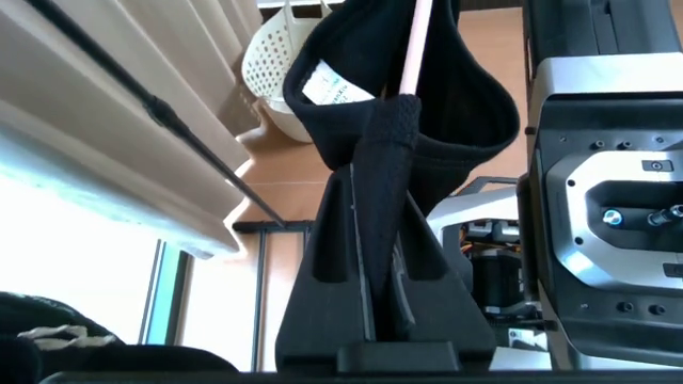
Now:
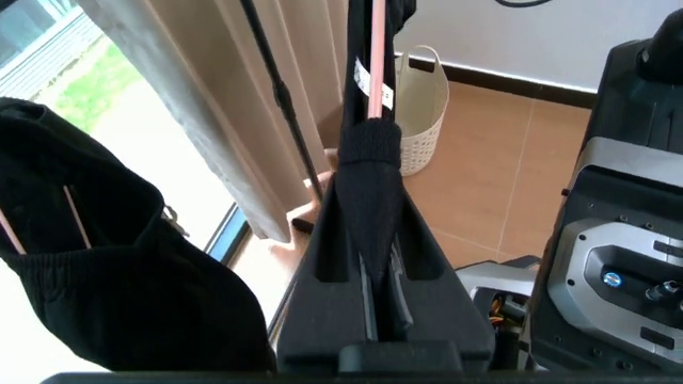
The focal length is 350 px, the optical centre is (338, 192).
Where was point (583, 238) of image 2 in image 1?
[572, 183]
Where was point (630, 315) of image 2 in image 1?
[647, 255]
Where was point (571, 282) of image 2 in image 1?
[579, 240]
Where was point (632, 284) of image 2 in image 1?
[631, 214]
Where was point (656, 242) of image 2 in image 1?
[644, 162]
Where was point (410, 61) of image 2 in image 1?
[293, 10]
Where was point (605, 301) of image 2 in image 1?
[619, 249]
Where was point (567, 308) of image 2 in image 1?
[583, 271]
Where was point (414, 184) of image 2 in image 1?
hidden
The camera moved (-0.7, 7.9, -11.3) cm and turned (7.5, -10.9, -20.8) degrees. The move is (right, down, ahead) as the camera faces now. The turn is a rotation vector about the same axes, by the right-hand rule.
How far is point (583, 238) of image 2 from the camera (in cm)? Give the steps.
Same point in image 1: (572, 183)
Lens distortion: small
With the camera's turn undone = (572, 183) rotated by (-7.5, 10.9, 20.8) degrees = (666, 344)
Parallax in y = 344 - 238 = 106 px
Pixels from centre = 344 - 192 = 152 px
Depth = (focal length * move down - pixels from centre * move ahead) / parallax = (350 * 7.9 - 152 * (-11.3)) / 106 = (2765 - (-1717.6)) / 106 = 4482.6 / 106 = 42.3 cm
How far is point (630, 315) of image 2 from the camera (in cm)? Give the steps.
Same point in image 1: (647, 255)
Lens distortion: small
With the camera's turn undone = (647, 255) rotated by (-7.5, 10.9, 20.8) degrees = (748, 476)
Parallax in y = 476 - 315 = 161 px
Pixels from centre = 476 - 192 = 284 px
Depth = (focal length * move down - pixels from centre * move ahead) / parallax = (350 * 7.9 - 284 * (-11.3)) / 161 = (2765 - (-3209.2)) / 161 = 5974.2 / 161 = 37.1 cm
